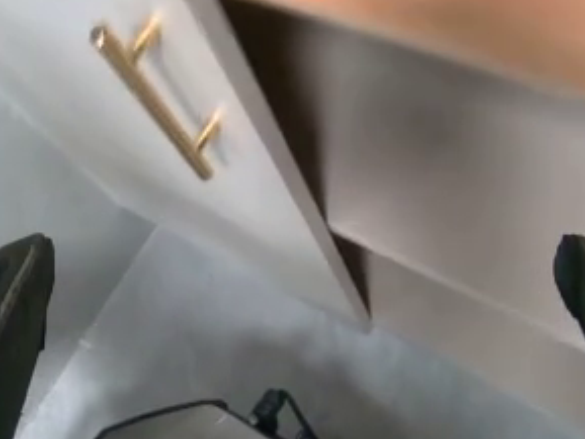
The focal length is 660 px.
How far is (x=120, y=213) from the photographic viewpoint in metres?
0.980

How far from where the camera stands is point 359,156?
57.0 centimetres

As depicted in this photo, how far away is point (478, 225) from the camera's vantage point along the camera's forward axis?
516 millimetres

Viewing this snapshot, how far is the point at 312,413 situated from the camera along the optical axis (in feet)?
2.934

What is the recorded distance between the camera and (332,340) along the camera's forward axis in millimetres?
917

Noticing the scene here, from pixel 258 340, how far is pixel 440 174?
494 millimetres

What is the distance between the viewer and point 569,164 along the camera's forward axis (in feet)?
1.688

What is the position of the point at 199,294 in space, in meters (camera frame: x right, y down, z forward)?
(-0.142, 0.115, 1.004)

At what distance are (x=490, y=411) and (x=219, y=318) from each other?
15.75 inches

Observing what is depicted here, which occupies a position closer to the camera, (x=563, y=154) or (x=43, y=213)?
(x=563, y=154)

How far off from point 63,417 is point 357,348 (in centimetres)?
48.3

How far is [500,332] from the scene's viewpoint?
0.733 meters

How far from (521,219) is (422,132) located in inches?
4.31

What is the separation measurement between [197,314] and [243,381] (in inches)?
5.06

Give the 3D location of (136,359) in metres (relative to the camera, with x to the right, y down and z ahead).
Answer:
(-0.240, 0.216, 1.001)

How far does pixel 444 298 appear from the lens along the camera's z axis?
764 mm

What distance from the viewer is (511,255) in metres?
0.499

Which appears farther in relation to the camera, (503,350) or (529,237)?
(503,350)

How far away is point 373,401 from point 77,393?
47.0cm

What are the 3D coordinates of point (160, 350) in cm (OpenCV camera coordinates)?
(-20.0, 20.1, 99.2)

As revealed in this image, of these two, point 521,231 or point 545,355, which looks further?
point 545,355
